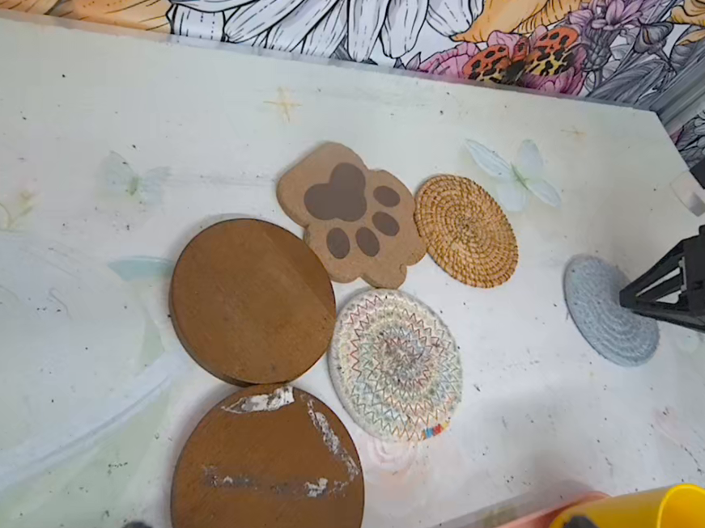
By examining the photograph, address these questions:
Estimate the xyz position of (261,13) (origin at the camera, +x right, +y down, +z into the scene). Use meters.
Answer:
(-0.080, -0.207, 0.475)

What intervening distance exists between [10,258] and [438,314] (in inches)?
11.19

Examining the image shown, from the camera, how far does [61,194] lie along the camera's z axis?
13.44 inches

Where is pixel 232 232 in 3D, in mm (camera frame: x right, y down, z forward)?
(-81, -21, 371)

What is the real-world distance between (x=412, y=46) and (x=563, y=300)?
0.283 m

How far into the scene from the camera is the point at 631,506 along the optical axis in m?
0.320

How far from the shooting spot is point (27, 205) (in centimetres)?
32.9

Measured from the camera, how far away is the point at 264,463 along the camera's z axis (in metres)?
0.313

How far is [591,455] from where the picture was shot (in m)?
0.430

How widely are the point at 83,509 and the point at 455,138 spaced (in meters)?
0.421

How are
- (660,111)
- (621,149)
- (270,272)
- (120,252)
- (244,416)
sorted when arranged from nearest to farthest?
(244,416)
(120,252)
(270,272)
(621,149)
(660,111)

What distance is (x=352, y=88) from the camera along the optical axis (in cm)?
50.7

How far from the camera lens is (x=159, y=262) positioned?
35.0 cm

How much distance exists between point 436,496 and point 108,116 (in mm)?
330

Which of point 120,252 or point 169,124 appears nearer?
point 120,252

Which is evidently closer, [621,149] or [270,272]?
[270,272]

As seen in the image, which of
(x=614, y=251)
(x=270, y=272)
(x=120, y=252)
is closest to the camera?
(x=120, y=252)

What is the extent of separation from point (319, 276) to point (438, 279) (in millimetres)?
111

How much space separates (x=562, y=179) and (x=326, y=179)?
29.4 cm

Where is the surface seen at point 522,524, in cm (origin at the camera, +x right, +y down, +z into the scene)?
(11.2, 16.0, 36.4)

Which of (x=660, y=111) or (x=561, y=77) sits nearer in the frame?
(x=561, y=77)

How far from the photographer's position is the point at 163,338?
330 mm

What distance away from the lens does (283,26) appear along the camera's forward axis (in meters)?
0.494
